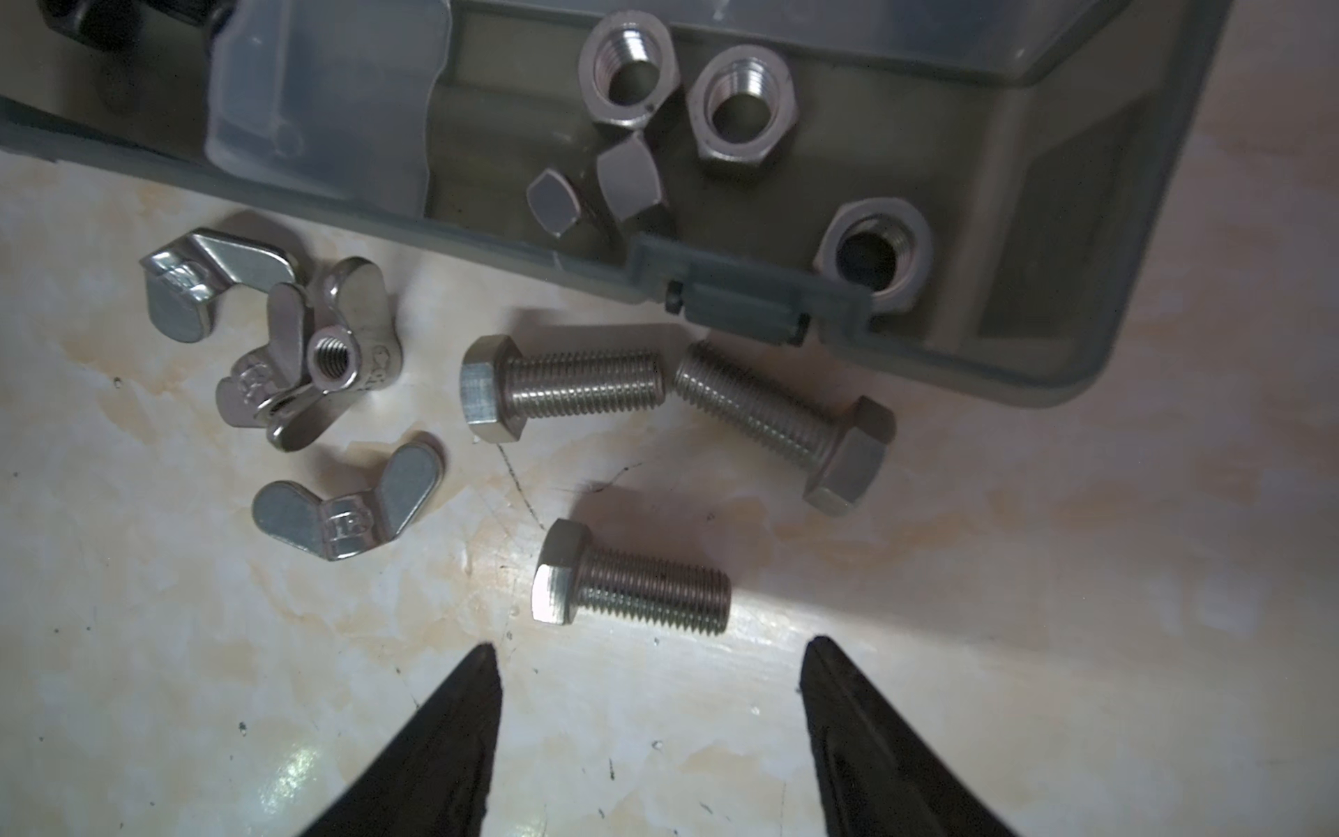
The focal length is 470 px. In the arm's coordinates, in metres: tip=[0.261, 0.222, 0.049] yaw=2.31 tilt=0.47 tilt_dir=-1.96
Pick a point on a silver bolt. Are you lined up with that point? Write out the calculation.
Silver bolt: at (648, 588)
Spot straight below the gripper: (681, 614)
Offset right in the image ≈ -0.009 m
Offset up in the image ≈ 0.005 m
Image right, in the arm's axes = (cos(yaw), sin(yaw)) = (cos(2.31), sin(2.31)) = (-0.674, 0.739)
Image up, in the arm's axes = (-sin(yaw), cos(yaw)) = (-0.739, -0.674)
Move = offset right × image right + offset up × image up = -0.009 × (-0.674, 0.739) + 0.005 × (-0.739, -0.674) = (0.002, -0.010) m
Target = tip + move = (0.261, 0.222) + (0.002, -0.010) = (0.263, 0.212) m
Length of the move = √(0.002² + (-0.010)²) = 0.010 m
Lined up (within 0.02 m)? 0.010 < 0.02, so yes
